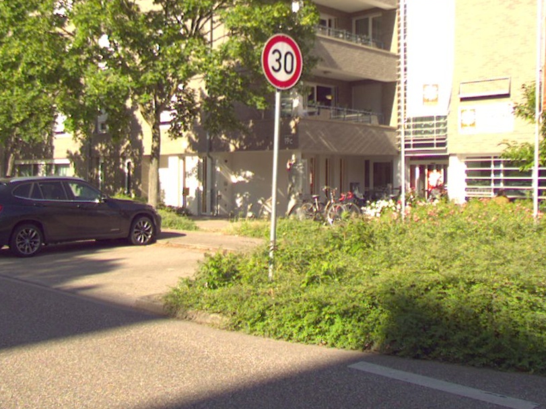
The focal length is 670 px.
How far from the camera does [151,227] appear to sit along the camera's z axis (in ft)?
48.8

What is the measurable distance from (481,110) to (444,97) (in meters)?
8.04

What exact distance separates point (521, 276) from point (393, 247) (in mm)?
2099

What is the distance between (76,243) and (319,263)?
7032mm

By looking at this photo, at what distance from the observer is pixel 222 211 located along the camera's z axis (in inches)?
1012

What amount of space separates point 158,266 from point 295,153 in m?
12.0

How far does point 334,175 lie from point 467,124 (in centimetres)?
570

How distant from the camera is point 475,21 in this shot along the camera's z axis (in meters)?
24.5

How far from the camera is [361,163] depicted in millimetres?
28969

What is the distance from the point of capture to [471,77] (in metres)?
24.7

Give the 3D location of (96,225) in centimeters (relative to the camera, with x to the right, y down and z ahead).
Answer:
(-369, 42, 1384)

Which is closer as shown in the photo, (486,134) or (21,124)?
(486,134)

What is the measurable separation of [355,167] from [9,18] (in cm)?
1612

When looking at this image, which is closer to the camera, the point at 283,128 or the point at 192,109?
the point at 192,109

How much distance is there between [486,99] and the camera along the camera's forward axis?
24.4 meters

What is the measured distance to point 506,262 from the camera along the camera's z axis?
6.97 meters

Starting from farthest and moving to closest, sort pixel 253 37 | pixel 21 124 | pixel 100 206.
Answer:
1. pixel 21 124
2. pixel 253 37
3. pixel 100 206

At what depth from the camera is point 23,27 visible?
16948mm

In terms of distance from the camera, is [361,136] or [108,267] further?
[361,136]

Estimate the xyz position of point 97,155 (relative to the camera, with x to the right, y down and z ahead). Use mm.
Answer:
(-8246, -2228, 30832)

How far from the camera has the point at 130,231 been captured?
14480mm

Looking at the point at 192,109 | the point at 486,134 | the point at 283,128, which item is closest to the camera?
the point at 192,109

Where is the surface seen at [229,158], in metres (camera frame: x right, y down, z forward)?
(-1.68, -1.76, 25.91)
